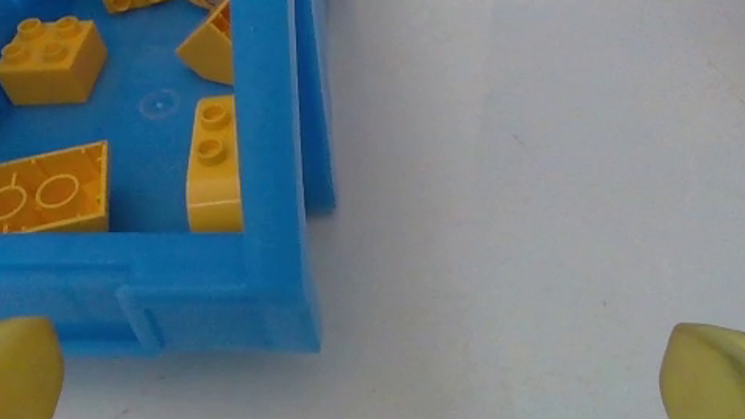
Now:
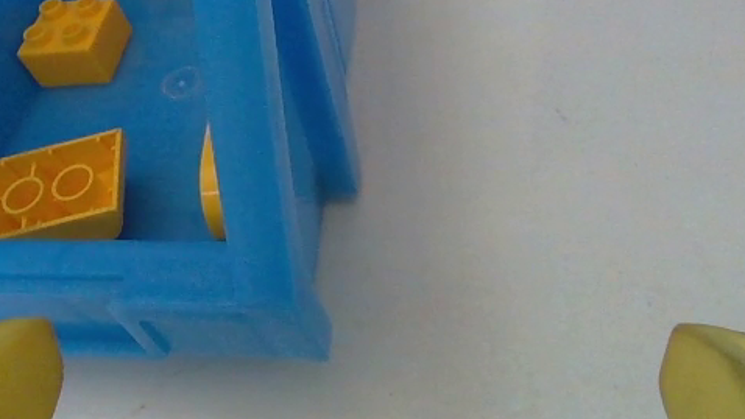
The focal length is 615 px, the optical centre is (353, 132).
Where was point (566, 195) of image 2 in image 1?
[527, 211]
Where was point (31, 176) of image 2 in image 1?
[13, 185]
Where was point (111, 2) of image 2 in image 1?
[91, 25]
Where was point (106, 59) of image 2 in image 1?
[83, 80]
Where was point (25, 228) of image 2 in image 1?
[8, 234]
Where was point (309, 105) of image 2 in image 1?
[302, 116]
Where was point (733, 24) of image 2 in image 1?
[664, 66]
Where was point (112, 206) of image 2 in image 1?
[101, 212]
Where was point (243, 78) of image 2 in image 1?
[272, 72]
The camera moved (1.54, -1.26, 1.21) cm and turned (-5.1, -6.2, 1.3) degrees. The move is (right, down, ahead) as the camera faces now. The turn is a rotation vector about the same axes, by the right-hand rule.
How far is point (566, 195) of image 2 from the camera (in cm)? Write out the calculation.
Same point in image 1: (527, 211)
Lens distortion: small
Corrected for the turn = (527, 211) rotated by (5.1, 6.2, -1.3) degrees = (601, 153)
Parallax in y = 153 - 195 = -42 px
Pixels from centre = 153 - 132 = 21 px
Depth = (focal length × move down - pixels from centre × move ahead) / parallax = (615 × (-1.26) - 21 × 1.21) / (-42) = (-774.9 - 25.41) / (-42) = -800.31 / (-42) = 19.1 cm
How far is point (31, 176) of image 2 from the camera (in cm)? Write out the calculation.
Same point in image 1: (13, 185)
Lens distortion: small
Corrected for the turn = (13, 185) rotated by (5.1, 6.2, -1.3) degrees = (97, 135)
Parallax in x = 97 - 31 = 66 px
Pixels from centre = 97 - 353 = -256 px
Depth = (focal length × move right - pixels from centre × move ahead) / parallax = (615 × 1.54 - (-256) × 1.21) / 66 = (947.1 - (-309.76)) / 66 = 1256.86 / 66 = 19.0 cm
